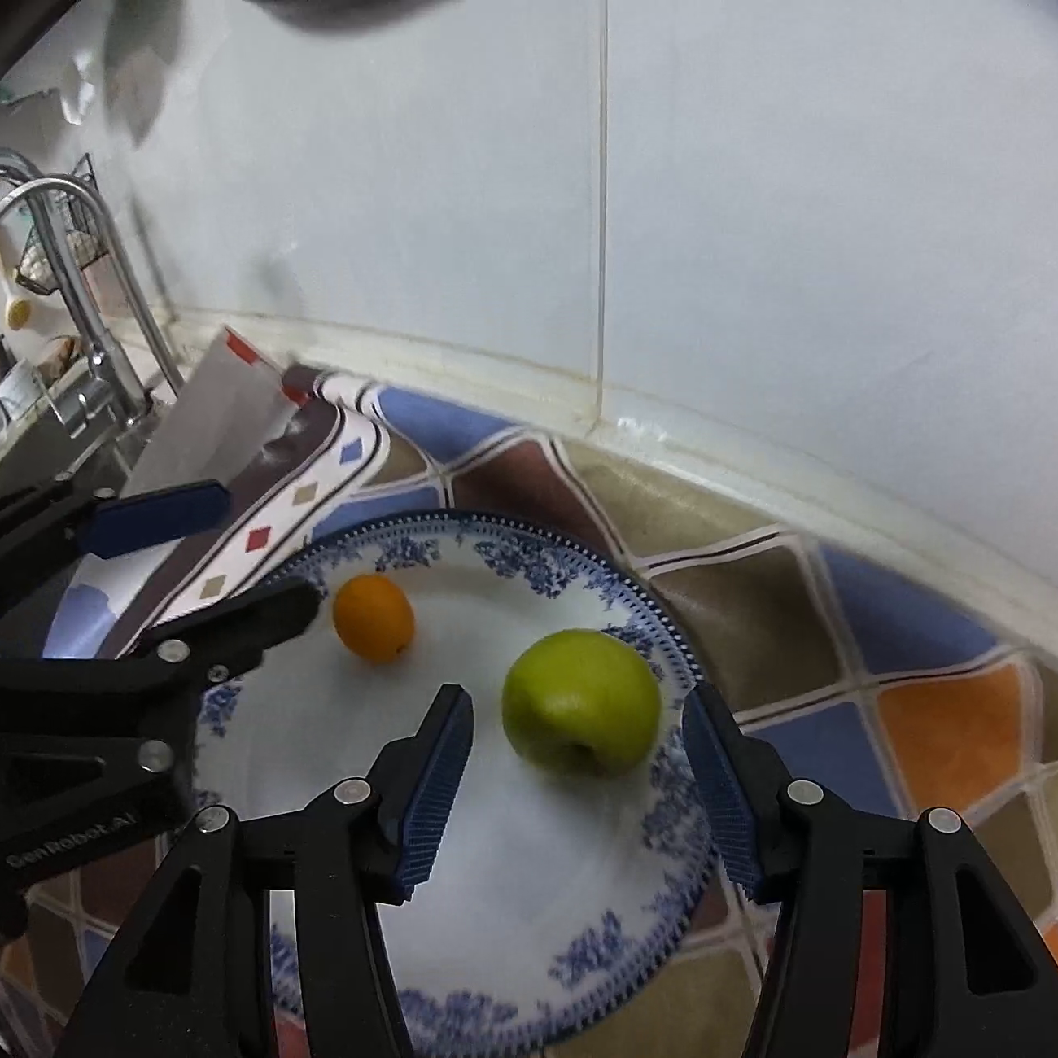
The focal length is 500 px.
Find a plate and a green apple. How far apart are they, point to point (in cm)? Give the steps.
Plate: at (559, 894), depth ~ 13.5 cm
Green apple: at (581, 699), depth ~ 13.4 cm
Difference in the image plane ~ 7.0 cm
Depth difference = 13.5 - 13.4 = 0.1 cm
Total distance = sqrt(difference in the image plane**2 + depth difference**2) = sqrt(7.0**2 + 0.1**2) = 7.0 cm
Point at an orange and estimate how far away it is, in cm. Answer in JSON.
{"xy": [373, 618], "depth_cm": 17.3}
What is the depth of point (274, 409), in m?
0.263
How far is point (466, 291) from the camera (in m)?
0.194
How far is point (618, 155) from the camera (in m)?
0.120
